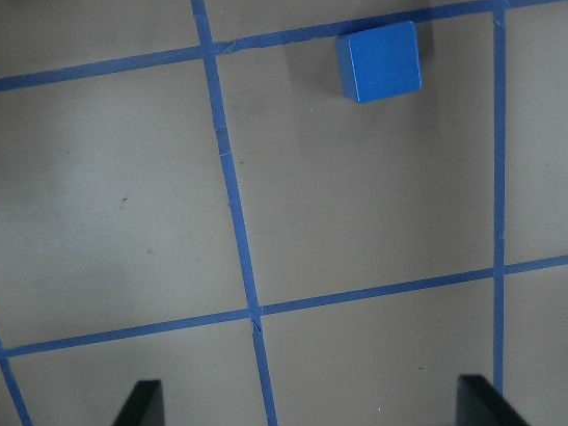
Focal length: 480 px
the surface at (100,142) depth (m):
0.401
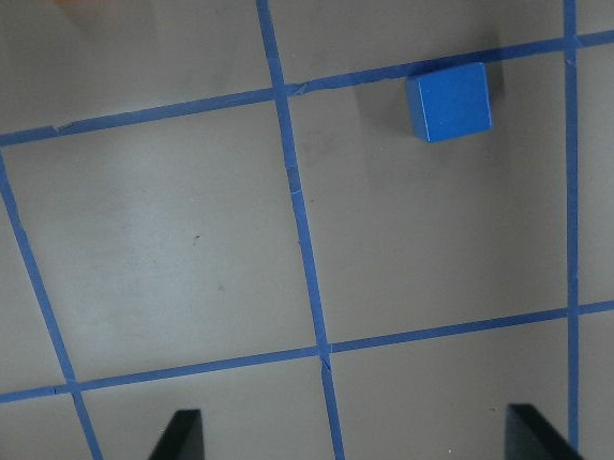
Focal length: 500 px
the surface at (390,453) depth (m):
0.509
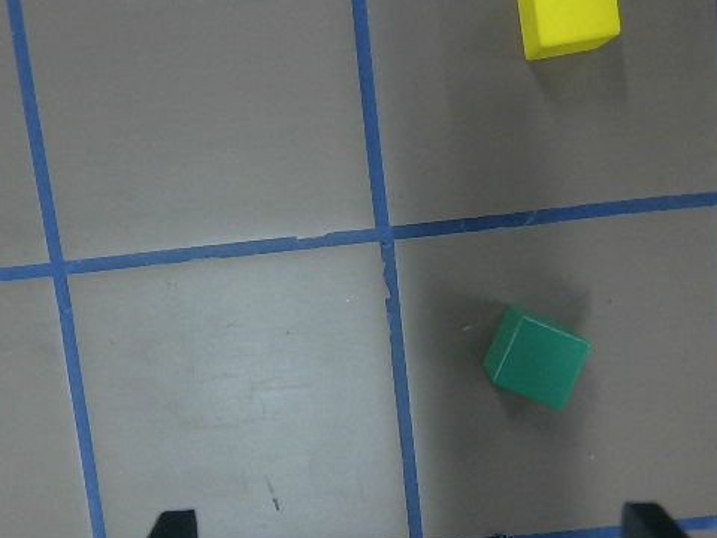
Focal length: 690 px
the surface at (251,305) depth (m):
0.503
